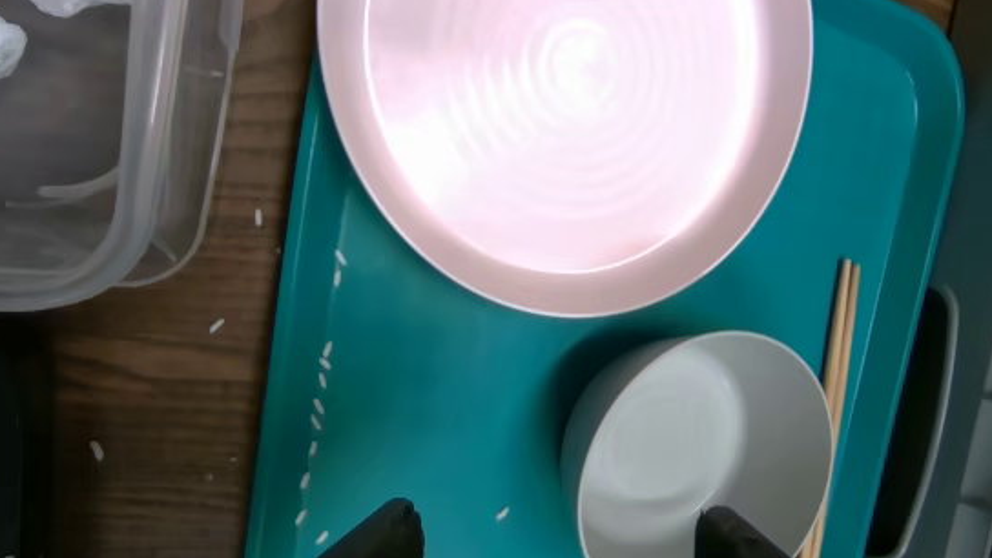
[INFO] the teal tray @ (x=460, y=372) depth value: 23.6 centimetres
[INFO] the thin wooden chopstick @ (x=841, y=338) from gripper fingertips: 25.5 centimetres
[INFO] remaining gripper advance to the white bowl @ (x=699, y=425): 15.6 centimetres
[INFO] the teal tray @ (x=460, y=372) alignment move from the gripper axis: left: 4.0 centimetres; down: 5.0 centimetres
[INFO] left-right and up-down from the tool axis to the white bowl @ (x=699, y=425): right: 6.4 centimetres; down: 9.3 centimetres
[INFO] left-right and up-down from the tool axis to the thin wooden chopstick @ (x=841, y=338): right: 14.4 centimetres; down: 7.0 centimetres
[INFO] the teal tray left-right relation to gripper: left
